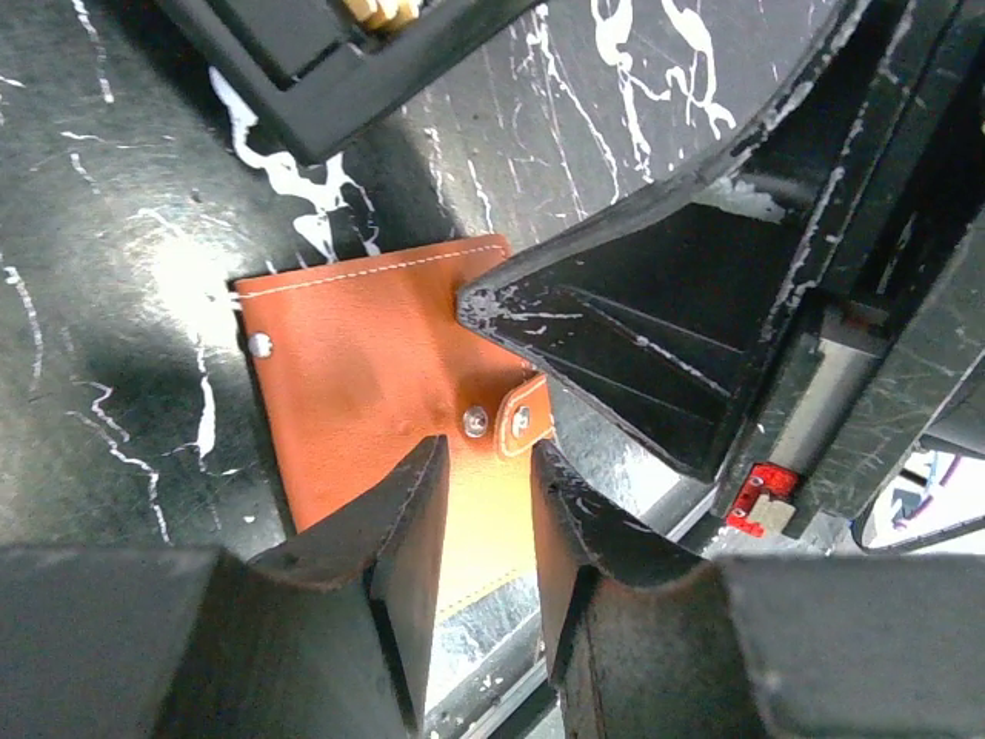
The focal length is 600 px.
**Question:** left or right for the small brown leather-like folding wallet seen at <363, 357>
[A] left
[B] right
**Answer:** A

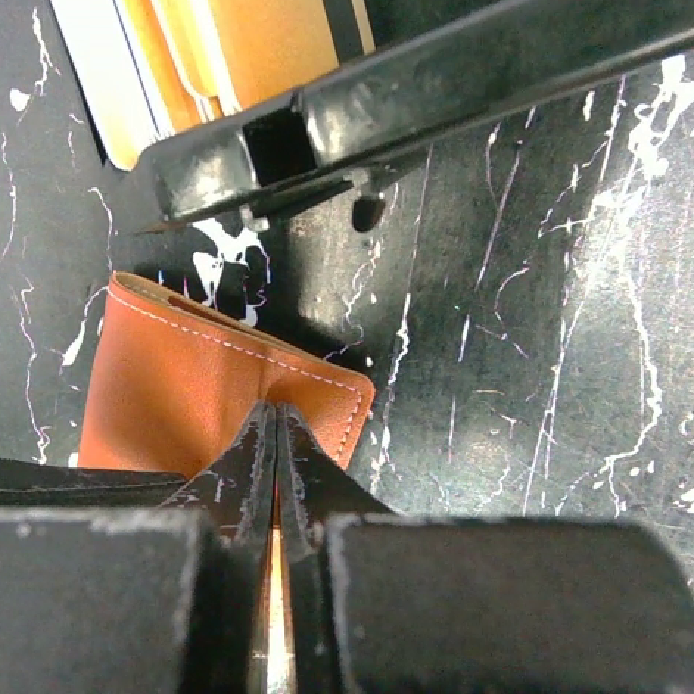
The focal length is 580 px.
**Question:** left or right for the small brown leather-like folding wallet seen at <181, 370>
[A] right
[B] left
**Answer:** B

